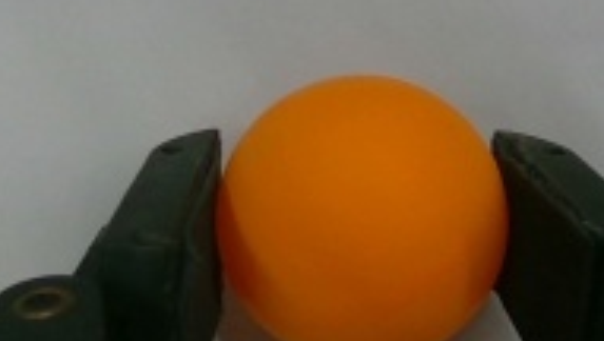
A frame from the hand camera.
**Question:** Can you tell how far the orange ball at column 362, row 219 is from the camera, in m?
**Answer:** 0.074 metres

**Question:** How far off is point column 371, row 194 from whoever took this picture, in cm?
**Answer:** 7.4 centimetres

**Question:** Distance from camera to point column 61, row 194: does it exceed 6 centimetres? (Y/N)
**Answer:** Y

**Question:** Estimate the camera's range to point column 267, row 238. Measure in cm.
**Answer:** 7.8 centimetres

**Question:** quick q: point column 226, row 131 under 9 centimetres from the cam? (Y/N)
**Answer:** N

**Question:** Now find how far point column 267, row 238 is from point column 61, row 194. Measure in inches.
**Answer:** 2.0 inches

